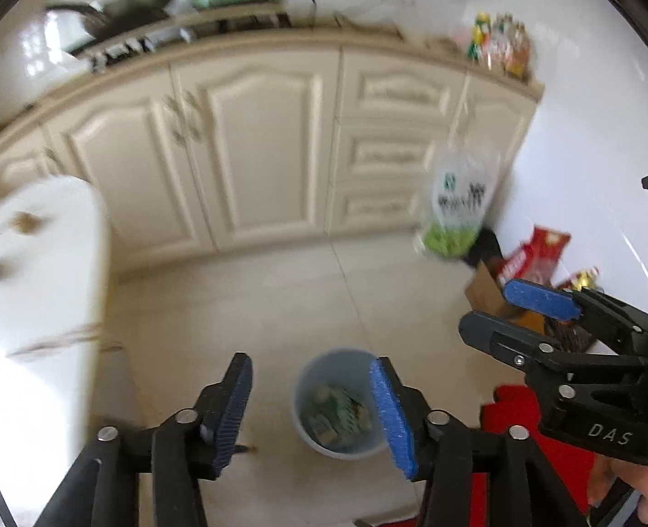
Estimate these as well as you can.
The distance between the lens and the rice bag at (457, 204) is 97.1 cm.
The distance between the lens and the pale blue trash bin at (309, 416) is 70.0 cm.
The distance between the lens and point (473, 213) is 101.3 cm.
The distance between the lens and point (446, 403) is 79.2 cm.
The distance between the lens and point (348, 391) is 75.5 cm.
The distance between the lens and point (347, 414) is 71.0 cm.
